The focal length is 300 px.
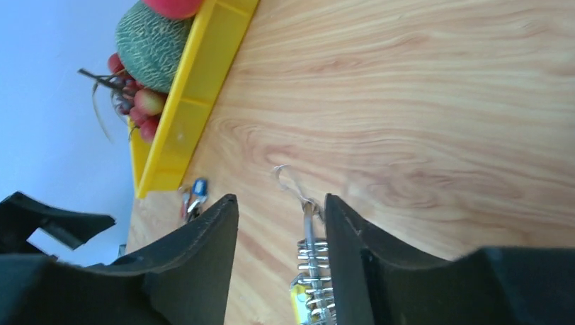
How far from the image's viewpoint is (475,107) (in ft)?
0.51

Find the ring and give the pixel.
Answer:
(309, 230)

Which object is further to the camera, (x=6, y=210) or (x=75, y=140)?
(x=75, y=140)

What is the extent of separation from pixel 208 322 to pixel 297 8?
27.9cm

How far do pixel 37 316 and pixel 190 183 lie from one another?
434 mm

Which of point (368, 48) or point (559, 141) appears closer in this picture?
point (559, 141)

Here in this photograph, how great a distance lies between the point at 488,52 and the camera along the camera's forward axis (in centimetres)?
15.3

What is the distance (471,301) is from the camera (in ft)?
0.12

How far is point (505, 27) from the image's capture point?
148 mm

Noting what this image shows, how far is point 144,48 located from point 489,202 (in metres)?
0.36

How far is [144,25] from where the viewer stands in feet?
1.10

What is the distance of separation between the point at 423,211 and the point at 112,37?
789 millimetres

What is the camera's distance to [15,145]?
0.64 metres

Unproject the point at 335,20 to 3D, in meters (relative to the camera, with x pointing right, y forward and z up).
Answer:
(0.038, 0.244, 0.114)

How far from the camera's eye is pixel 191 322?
74mm

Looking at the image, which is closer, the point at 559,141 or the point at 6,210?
the point at 559,141

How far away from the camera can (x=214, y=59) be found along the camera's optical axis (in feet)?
1.19

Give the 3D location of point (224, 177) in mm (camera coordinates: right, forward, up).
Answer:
(-76, 366, -18)
